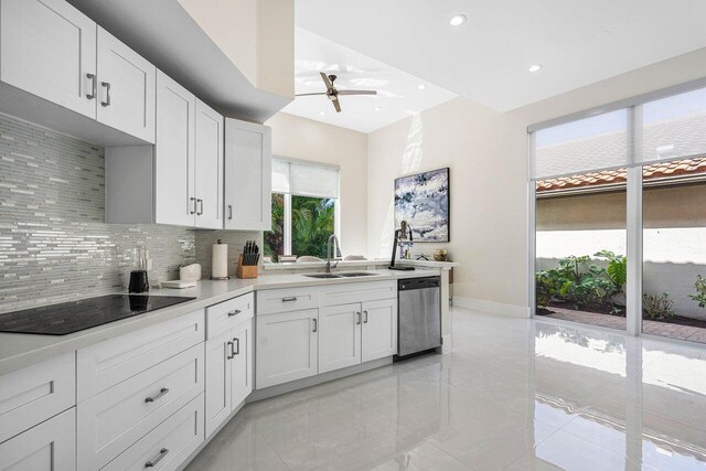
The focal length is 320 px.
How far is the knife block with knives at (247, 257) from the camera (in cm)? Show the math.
Edge pixels: (250, 240), (246, 279)
Actual span: about 33.6 cm
Span in the image = sqrt((250 - 246)^2 + (279 - 240)^2) = 39 px
Distance from the camera = focal length * actual span / span in the image = 320 * 33.6 / 39 = 275.7 cm
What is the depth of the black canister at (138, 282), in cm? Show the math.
Edge pixels: (138, 269), (138, 293)
Actual span: about 14.8 cm
Span in the image = 293 - 269 = 24 px
Distance from the camera = focal length * actual span / span in the image = 320 * 14.8 / 24 = 197.3 cm
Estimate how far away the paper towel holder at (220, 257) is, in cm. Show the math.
Edge pixels: (219, 239), (219, 279)
Actual span: about 33.5 cm
Span in the image = 279 - 239 = 40 px
Distance from the camera = focal length * actual span / span in the image = 320 * 33.5 / 40 = 268.0 cm
